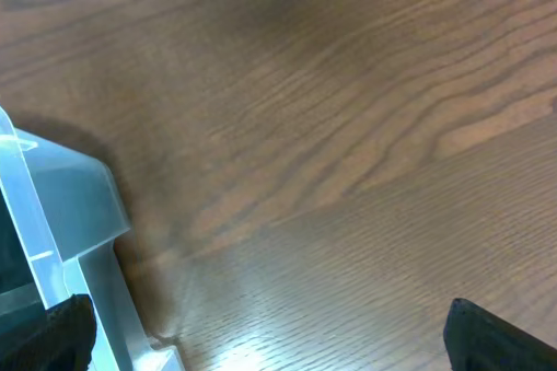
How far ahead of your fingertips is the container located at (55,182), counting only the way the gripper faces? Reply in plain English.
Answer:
Counting only the direction the gripper points, the container located at (55,182) is ahead of the jaw tips by 0.099 metres.
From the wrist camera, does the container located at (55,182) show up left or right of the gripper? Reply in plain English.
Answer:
The container located at (55,182) lies to the gripper's left.
